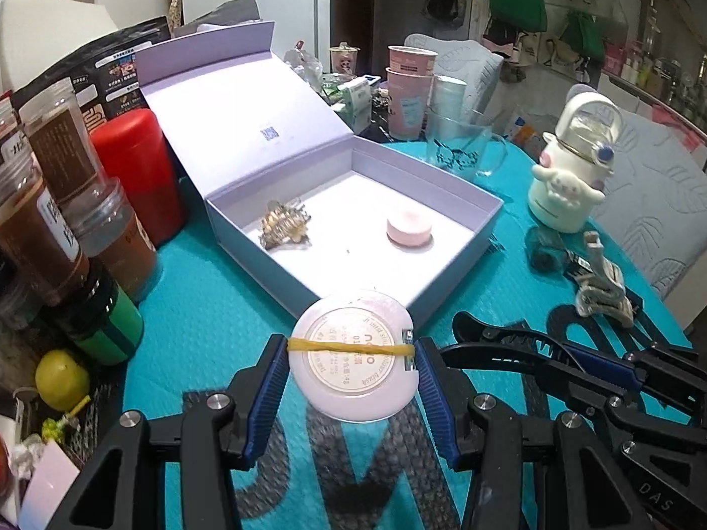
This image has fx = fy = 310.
Question: Suppose the image is cut in two down the middle and only the left piece is saved. Is the part of the lilac box at (247, 130) in the saved piece?
Answer: Yes

Question: If the arm must stay on the far side of the jar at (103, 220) from the round glossy pink compact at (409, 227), which side of the jar should it be on, left or right?
Answer: Left

Question: If the photo were flipped vertically, which side would the jar be on, right or left?
Answer: Left

Question: To blur out the part of the lilac box at (247, 130) for privacy, which half of the image should I blur, left or right?
Answer: Left

